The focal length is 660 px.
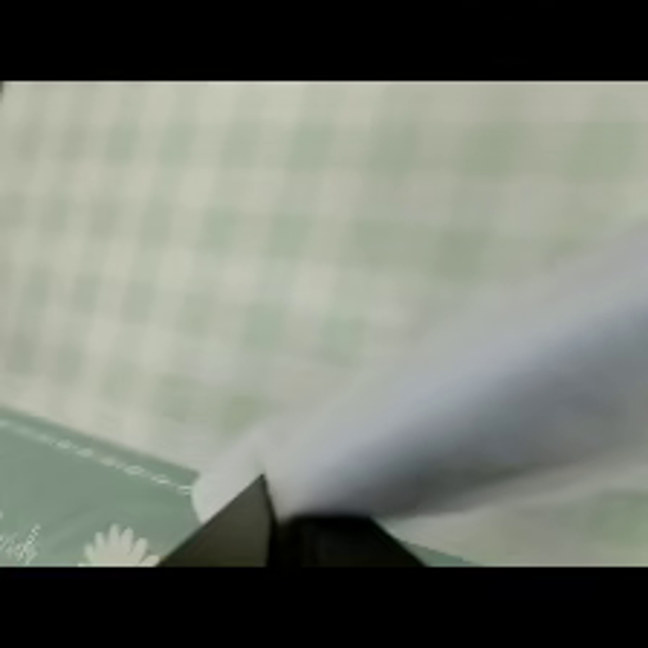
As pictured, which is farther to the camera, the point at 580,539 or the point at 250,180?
the point at 250,180

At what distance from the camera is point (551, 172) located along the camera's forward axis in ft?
1.535

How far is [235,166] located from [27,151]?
12.67 inches

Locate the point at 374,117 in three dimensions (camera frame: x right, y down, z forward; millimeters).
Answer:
(77, -202, 551)

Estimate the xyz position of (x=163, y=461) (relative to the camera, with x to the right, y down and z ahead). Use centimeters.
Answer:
(-11.4, 9.8, 64.3)

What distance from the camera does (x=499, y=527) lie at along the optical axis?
0.464m

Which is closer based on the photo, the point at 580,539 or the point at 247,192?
the point at 580,539

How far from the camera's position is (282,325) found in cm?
58.4

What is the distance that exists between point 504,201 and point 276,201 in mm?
206

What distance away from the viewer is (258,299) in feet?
1.973

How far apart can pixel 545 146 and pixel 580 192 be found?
44 mm

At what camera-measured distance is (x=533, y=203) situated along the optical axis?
0.472 meters

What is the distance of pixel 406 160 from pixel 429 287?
4.20 inches

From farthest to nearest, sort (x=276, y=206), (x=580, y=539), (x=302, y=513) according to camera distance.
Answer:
1. (x=276, y=206)
2. (x=580, y=539)
3. (x=302, y=513)

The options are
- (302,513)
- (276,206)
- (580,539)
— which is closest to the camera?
(302,513)

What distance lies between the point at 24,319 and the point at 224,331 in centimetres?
29.6

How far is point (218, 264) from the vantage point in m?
0.634

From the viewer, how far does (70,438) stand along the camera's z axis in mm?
717

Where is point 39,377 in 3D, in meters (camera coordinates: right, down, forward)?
(-0.276, 0.020, 0.756)

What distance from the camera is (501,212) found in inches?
19.05

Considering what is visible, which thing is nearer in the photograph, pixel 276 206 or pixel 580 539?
pixel 580 539

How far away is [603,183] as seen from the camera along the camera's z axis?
1.475 feet

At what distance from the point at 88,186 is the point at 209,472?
14.10 inches
